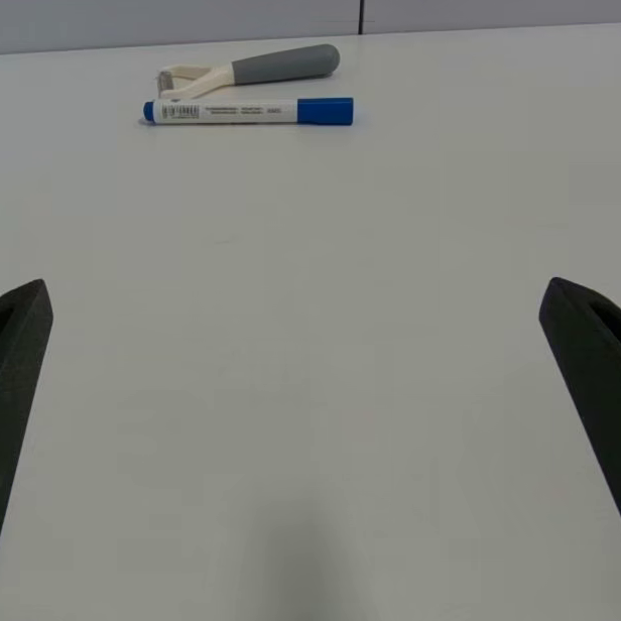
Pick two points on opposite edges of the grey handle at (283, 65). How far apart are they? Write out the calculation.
Actual size ≈ 8.3 cm
Endpoints: (233, 72), (338, 58)
Size in pixels = √((338 − 233)² + (72 − 58)²) = 106 px
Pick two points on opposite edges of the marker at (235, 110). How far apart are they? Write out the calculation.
Actual size ≈ 14.6 cm
Endpoints: (143, 110), (352, 110)
Size in pixels = 352 − 143 = 209 px
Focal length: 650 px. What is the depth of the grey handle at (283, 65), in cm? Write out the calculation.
Distance = focal length × actual size ÷ size in pixels = 650 × 8.3 ÷ 106 = 50.9 cm
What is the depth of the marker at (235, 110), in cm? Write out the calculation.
Distance = focal length × actual size ÷ size in pixels = 650 × 14.6 ÷ 209 = 45.4 cm
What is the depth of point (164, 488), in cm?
22.7
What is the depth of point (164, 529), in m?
0.215
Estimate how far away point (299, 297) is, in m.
0.305
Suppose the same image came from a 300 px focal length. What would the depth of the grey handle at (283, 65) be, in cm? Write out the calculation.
Distance = focal length × actual size ÷ size in pixels = 300 × 8.3 ÷ 106 = 23.5 cm
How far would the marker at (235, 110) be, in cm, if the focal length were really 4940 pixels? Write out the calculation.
Distance = focal length × actual size ÷ size in pixels = 4940 × 14.6 ÷ 209 = 345.1 cm
